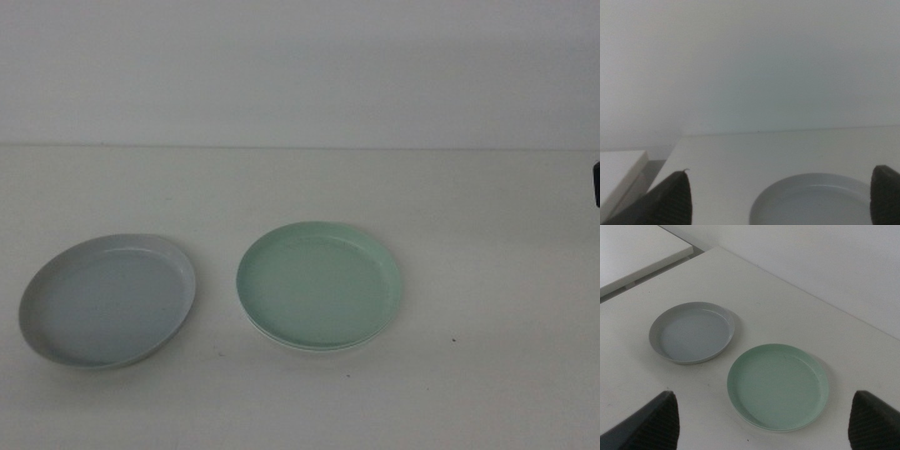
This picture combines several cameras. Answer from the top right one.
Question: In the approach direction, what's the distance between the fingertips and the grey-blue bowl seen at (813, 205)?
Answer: 9.7 inches

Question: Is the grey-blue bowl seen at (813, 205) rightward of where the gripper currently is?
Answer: yes

